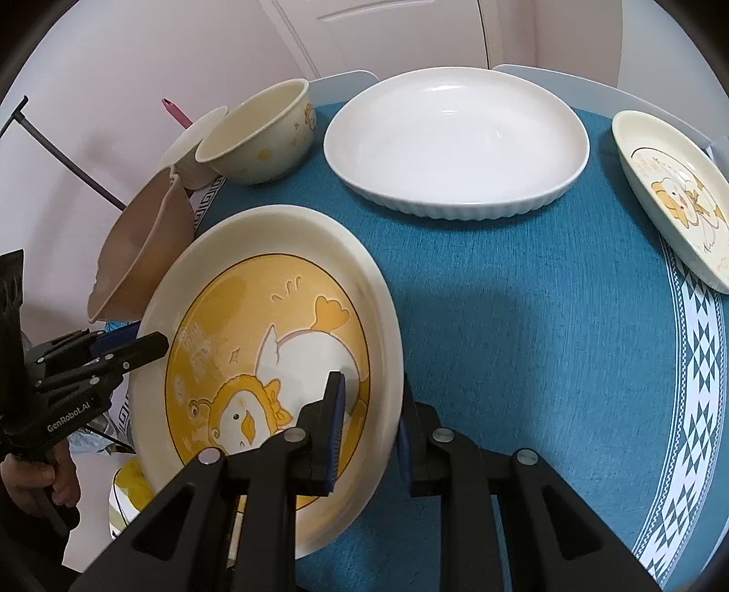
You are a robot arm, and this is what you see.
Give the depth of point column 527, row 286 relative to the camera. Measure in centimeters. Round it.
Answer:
13
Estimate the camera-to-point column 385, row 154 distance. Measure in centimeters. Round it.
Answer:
18
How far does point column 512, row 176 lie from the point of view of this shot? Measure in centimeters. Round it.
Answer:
15
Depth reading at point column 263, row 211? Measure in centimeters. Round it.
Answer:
14
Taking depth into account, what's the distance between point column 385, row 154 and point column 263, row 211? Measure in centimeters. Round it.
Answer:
10
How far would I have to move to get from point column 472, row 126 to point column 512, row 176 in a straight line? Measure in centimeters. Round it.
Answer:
6
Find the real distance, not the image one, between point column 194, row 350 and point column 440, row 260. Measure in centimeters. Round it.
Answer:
17
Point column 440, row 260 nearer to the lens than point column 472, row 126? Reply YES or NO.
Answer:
YES.
